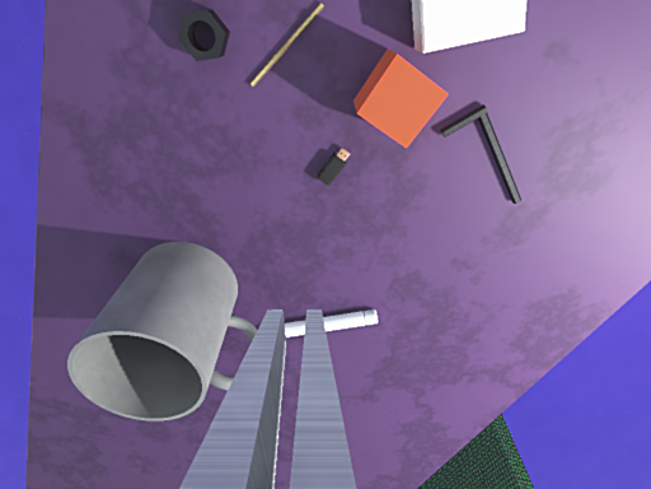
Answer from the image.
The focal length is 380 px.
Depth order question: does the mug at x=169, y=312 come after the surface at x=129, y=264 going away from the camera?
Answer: No
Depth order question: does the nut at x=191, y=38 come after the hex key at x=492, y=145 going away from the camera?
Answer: No
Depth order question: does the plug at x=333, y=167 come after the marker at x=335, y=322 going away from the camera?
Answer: No
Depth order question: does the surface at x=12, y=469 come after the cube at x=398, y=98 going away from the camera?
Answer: Yes
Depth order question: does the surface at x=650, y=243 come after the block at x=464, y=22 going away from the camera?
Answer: Yes
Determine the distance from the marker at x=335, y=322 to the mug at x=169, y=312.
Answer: Estimated: 6.1 inches.
